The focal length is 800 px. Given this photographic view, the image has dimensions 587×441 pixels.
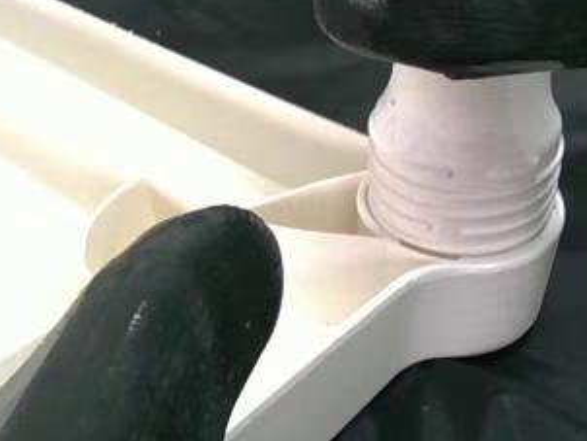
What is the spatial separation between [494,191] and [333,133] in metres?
0.06

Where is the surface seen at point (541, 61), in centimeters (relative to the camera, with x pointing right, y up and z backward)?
(4.4, 2.9, -13.7)

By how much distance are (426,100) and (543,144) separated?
3.3cm

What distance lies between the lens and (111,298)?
7.6 centimetres

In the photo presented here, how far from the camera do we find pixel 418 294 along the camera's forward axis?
0.693 feet

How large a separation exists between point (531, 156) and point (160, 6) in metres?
0.29

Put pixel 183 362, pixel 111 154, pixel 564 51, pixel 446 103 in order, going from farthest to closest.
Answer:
pixel 111 154, pixel 446 103, pixel 564 51, pixel 183 362

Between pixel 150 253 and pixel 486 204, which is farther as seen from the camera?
pixel 486 204

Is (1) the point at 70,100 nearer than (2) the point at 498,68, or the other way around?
(2) the point at 498,68

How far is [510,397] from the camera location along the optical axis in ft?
0.73

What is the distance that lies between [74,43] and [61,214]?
77 millimetres

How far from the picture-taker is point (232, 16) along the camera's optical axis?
42.1cm

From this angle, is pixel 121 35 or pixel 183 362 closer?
pixel 183 362

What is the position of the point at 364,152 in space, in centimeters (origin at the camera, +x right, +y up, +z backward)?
(2.2, 2.1, -24.0)

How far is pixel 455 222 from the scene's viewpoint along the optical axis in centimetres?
20.5

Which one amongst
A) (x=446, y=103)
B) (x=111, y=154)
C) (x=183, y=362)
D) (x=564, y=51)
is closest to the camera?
(x=183, y=362)

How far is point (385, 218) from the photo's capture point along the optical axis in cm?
21.7

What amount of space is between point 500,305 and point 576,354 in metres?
0.04

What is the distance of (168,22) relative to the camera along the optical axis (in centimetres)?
42.1

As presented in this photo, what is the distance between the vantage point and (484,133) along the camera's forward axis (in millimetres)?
192

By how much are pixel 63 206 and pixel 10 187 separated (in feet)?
0.08

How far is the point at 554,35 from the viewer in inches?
5.17

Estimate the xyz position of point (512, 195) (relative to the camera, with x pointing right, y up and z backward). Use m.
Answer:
(0.057, 0.007, -0.201)
